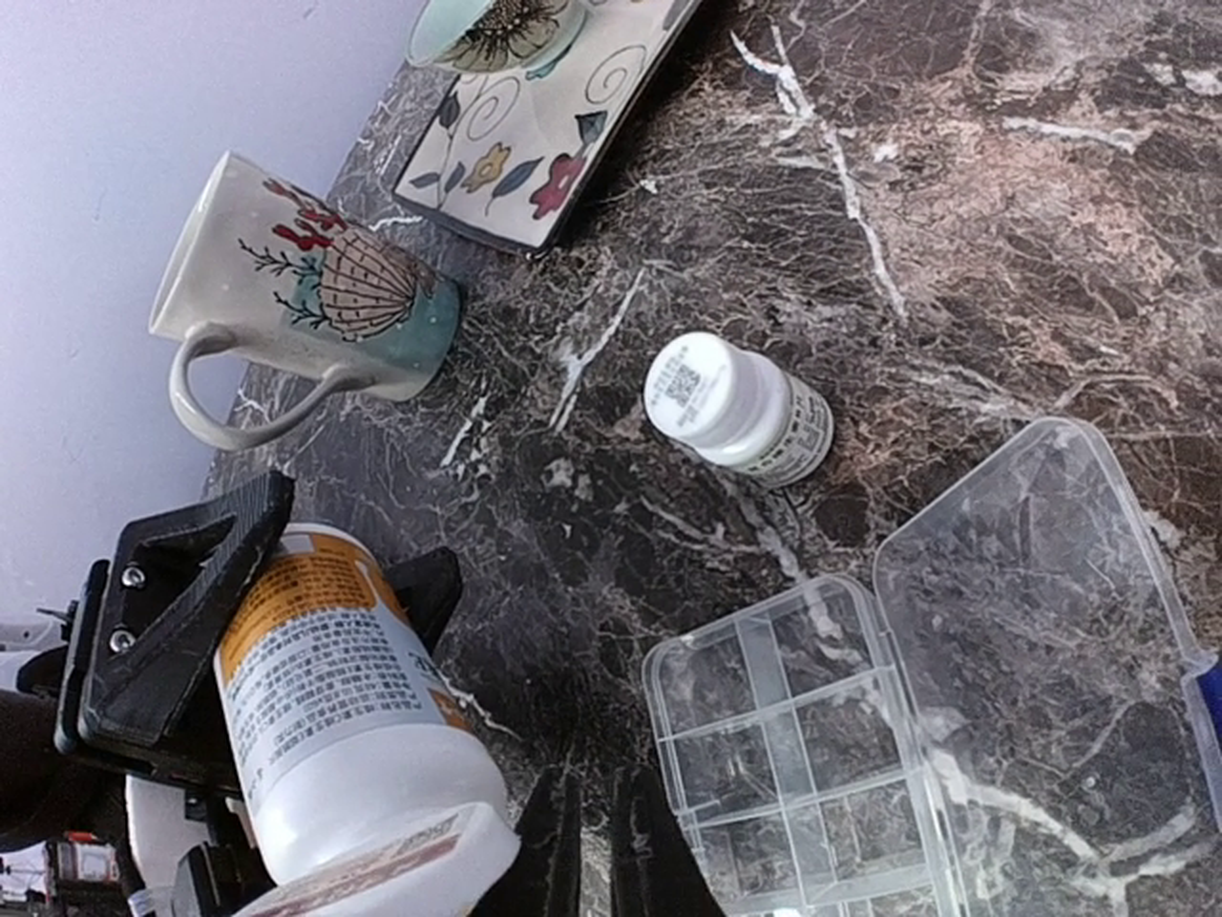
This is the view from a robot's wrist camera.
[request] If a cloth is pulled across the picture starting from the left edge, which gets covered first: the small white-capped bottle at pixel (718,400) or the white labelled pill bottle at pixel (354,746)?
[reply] The white labelled pill bottle.
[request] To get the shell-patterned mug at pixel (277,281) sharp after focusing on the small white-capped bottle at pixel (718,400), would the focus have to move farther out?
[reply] Yes.
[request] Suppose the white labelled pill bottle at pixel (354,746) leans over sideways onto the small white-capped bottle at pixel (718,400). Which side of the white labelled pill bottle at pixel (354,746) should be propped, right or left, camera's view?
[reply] Right.
